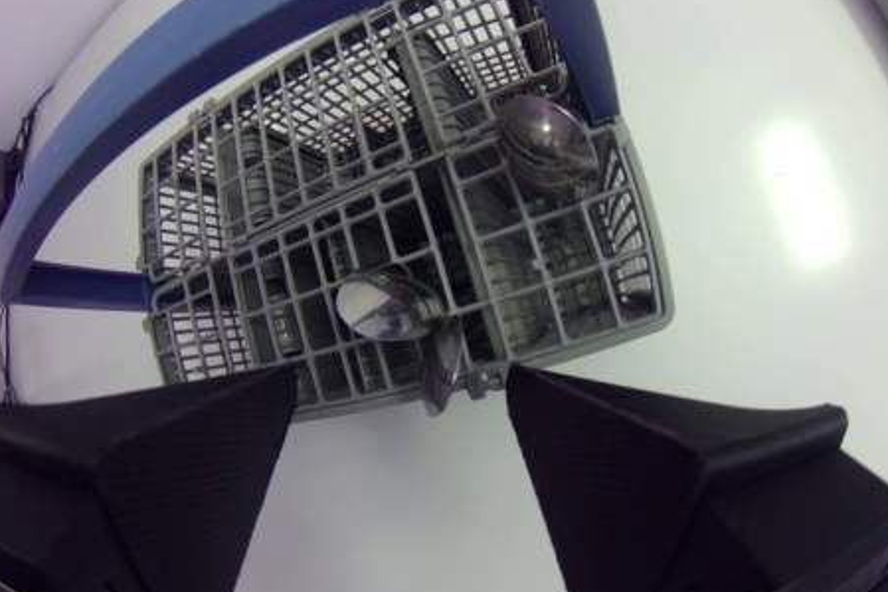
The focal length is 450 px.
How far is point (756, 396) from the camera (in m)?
0.186
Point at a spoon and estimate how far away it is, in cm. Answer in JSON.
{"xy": [392, 309], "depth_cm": 12.5}
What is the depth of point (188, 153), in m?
0.203
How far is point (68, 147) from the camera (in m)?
0.070
